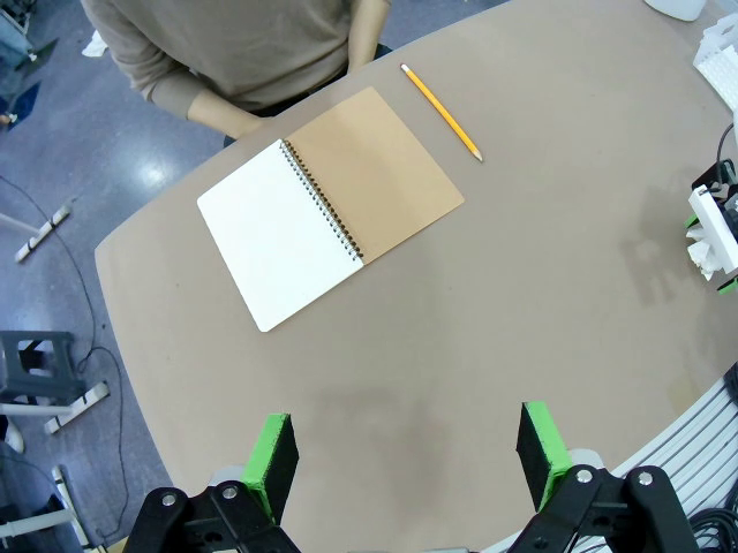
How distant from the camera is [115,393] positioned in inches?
58.10

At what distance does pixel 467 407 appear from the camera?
1.368 ft

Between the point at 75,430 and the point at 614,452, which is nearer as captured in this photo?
the point at 614,452

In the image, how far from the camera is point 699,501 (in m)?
0.439

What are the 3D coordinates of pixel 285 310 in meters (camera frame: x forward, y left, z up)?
(0.470, 0.095, -0.032)

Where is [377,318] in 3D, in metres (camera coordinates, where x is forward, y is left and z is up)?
(0.453, -0.010, -0.039)

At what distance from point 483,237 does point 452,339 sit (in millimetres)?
117

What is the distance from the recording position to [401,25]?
1.626 m

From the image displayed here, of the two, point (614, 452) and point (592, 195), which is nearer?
point (614, 452)

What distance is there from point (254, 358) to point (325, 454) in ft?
0.450

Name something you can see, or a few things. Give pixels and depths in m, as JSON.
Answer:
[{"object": "notebook", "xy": [329, 201], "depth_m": 0.490}]

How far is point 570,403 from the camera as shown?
0.397 metres

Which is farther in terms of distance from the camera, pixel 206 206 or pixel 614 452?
pixel 206 206

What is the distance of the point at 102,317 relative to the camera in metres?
1.549

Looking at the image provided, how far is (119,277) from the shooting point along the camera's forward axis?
0.532 m

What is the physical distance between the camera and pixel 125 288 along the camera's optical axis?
1.726ft

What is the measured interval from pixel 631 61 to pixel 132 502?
2.067 m

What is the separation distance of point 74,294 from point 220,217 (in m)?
1.610
